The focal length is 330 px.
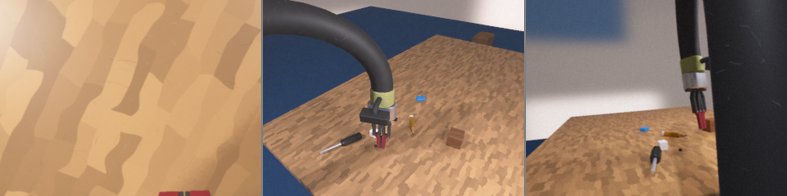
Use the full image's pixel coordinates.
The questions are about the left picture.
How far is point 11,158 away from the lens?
0.224 meters

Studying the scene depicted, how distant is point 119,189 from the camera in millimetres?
216

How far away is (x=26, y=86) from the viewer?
0.222 m

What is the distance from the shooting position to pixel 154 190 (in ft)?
0.698

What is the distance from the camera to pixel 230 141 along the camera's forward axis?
0.207 m

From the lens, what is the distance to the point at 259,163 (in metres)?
0.205

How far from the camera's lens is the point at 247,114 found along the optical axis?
20.6 cm
